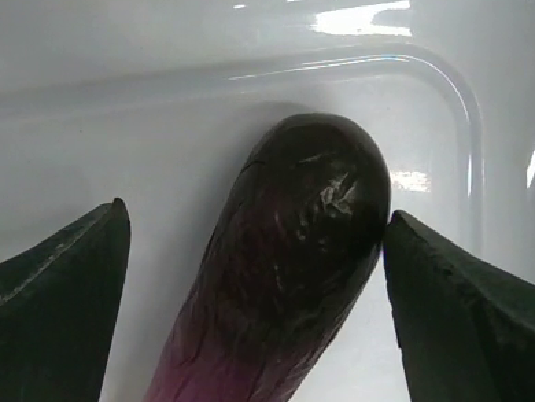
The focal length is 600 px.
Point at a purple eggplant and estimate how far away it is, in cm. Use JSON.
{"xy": [280, 281], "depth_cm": 13.6}
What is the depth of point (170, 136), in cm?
17.1
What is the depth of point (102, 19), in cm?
15.9
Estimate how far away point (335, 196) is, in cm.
13.6
